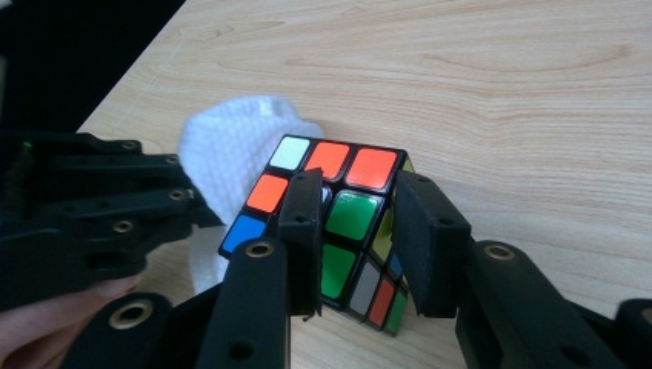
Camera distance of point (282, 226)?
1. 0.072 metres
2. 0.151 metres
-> 1
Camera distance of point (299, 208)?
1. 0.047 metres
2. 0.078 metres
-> 2
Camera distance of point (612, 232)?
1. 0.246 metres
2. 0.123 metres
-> 2
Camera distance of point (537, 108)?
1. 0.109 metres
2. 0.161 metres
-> 2
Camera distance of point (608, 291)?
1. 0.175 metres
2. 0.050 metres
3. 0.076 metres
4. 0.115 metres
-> 4
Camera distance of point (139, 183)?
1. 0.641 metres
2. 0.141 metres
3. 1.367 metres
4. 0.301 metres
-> 2
